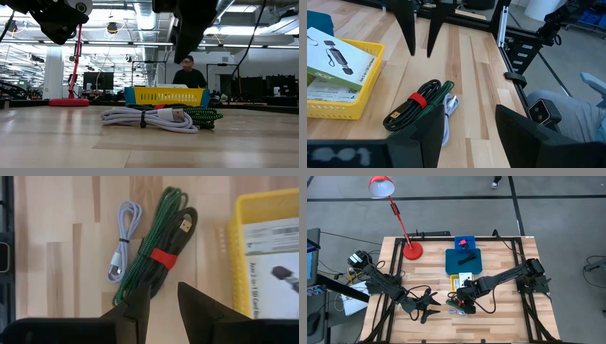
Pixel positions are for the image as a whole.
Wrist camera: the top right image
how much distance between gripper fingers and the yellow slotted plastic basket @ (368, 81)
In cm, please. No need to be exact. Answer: About 19 cm.
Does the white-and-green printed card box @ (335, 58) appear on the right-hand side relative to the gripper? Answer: No.
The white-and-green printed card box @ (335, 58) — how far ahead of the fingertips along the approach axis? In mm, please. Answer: About 143 mm.
